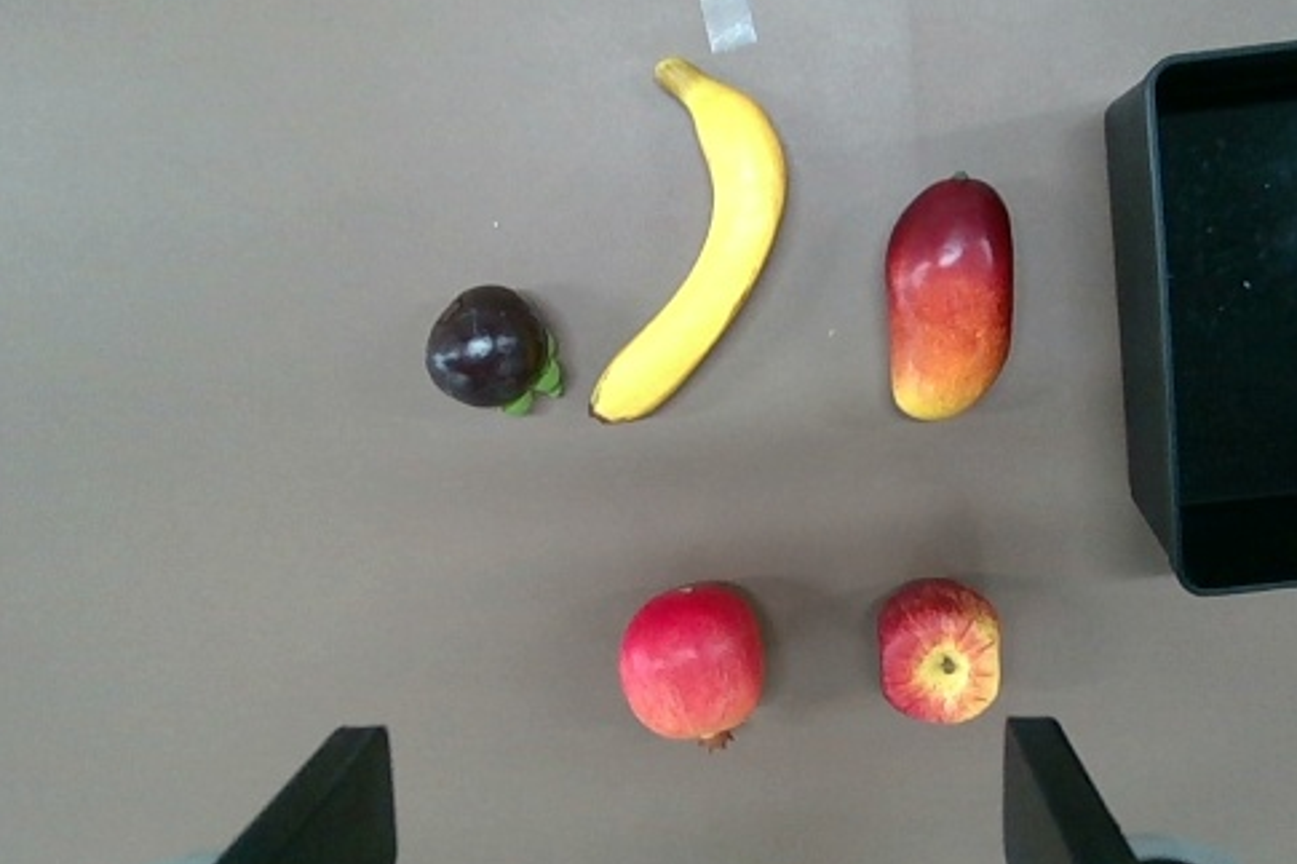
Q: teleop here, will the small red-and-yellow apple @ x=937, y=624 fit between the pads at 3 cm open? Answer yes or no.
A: no
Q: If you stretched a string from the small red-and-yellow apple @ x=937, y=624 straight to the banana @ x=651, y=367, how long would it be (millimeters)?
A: 194 mm
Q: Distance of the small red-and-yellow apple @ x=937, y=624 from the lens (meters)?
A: 0.522 m
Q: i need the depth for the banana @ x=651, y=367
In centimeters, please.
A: 53.0 cm
